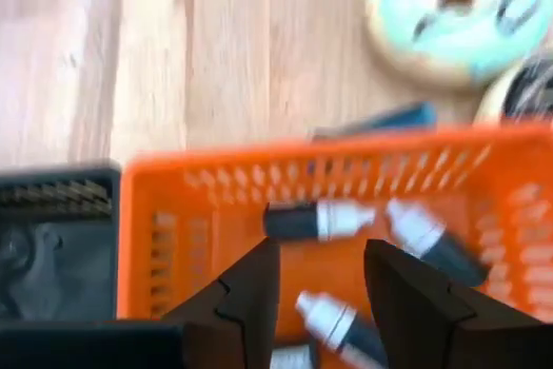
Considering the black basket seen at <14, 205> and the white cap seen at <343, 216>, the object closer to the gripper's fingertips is the white cap.
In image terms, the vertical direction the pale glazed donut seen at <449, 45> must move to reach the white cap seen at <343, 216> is down.
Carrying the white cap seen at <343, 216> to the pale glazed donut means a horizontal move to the right in the frame.
